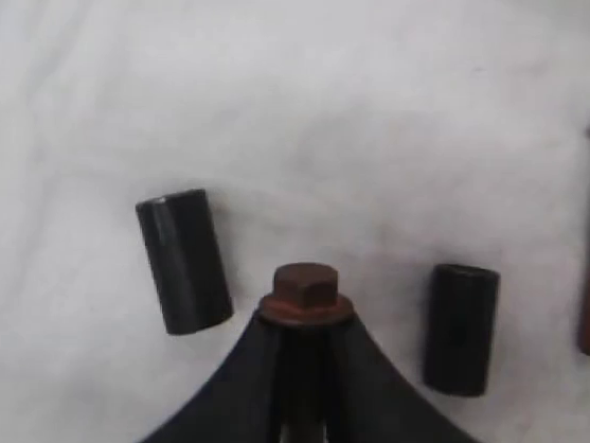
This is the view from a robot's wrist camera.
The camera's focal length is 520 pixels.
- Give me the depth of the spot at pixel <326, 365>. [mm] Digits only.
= 102
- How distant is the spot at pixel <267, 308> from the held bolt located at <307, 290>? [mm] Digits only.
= 11
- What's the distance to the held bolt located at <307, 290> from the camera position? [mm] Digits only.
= 104
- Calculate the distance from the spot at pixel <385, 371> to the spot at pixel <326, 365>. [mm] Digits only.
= 16
